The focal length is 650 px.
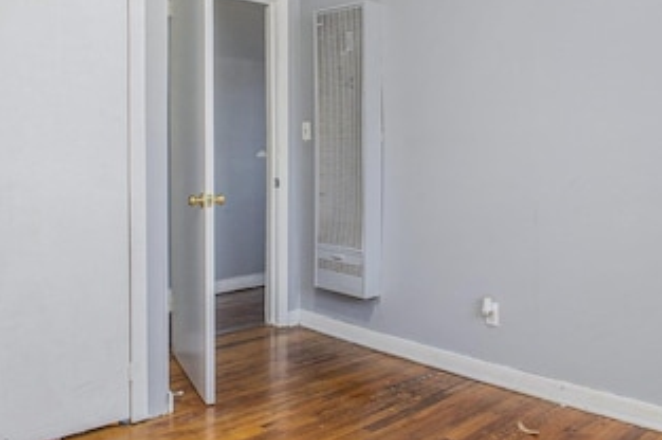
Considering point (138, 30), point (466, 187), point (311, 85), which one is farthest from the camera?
point (311, 85)

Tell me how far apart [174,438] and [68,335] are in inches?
23.5

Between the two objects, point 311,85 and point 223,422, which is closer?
point 223,422

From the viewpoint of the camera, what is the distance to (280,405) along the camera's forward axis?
120 inches

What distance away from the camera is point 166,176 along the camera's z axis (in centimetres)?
282

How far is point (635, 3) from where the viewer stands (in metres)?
2.75

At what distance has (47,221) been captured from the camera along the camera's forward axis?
2501mm

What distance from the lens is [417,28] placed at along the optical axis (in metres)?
3.52

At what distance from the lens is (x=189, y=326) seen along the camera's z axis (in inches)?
128

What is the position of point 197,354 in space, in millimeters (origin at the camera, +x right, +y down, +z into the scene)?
(-627, 615, 3074)

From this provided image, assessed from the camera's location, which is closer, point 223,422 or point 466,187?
point 223,422

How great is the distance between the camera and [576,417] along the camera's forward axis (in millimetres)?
2979

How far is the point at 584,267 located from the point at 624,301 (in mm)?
212

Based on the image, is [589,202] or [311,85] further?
[311,85]

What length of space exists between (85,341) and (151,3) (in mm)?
1445

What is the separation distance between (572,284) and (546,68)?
1.01 meters

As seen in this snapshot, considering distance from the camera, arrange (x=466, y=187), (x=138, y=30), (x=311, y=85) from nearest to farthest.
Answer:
1. (x=138, y=30)
2. (x=466, y=187)
3. (x=311, y=85)

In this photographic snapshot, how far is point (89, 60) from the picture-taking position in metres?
2.54

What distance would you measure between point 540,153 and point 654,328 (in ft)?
2.92

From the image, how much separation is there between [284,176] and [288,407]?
1.62 metres

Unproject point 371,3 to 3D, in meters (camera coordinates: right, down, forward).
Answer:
(0.23, -1.25, 3.61)

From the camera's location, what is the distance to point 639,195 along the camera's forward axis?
2824mm

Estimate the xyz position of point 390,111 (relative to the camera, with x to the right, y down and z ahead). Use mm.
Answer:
(336, -635, 3701)
